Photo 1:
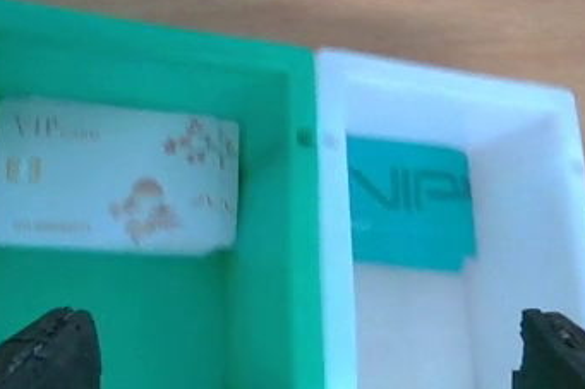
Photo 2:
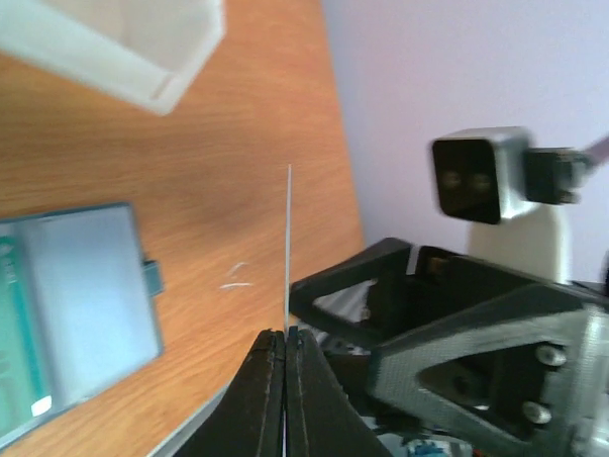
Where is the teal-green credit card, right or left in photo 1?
Right
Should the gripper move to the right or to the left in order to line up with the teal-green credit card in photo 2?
Left
